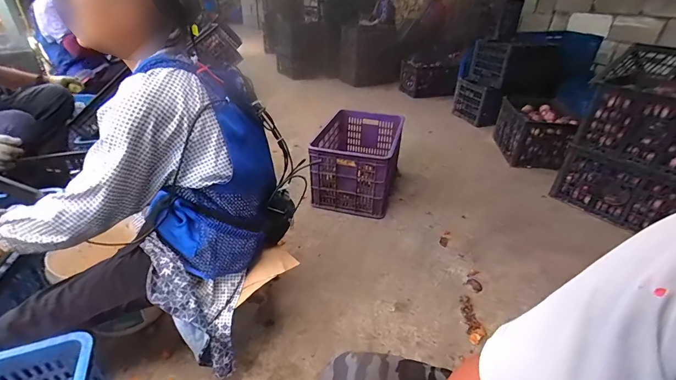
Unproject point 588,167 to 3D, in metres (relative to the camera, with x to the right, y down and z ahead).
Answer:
(1.234, -0.112, 1.623)

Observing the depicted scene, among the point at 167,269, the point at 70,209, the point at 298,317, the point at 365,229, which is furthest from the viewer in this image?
the point at 365,229

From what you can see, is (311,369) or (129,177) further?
(311,369)

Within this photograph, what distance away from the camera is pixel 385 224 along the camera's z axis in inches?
58.96

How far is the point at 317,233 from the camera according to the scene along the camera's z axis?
1397 millimetres

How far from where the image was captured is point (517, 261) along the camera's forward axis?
1.268 metres

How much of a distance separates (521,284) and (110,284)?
1.272 meters

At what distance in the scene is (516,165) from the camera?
2.117 meters

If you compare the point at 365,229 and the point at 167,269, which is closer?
the point at 167,269

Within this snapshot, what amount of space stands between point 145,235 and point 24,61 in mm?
1591

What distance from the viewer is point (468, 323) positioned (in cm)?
102.6

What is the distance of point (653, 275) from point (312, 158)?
1.308 m

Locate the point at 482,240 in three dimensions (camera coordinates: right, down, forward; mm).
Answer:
(595, 209, 1356)

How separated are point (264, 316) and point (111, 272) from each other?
0.442m

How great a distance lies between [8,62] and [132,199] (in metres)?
1.645

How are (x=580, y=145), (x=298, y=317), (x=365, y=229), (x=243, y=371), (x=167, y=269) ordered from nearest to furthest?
(x=167, y=269) < (x=243, y=371) < (x=298, y=317) < (x=365, y=229) < (x=580, y=145)

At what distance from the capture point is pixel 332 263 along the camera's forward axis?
124.5 centimetres

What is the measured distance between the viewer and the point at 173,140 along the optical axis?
65.6 centimetres

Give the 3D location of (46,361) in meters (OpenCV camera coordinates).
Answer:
(-0.540, 0.318, 0.611)

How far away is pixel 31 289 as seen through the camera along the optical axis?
2.702 ft

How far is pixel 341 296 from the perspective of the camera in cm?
111.2

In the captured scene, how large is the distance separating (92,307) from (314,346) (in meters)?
0.559
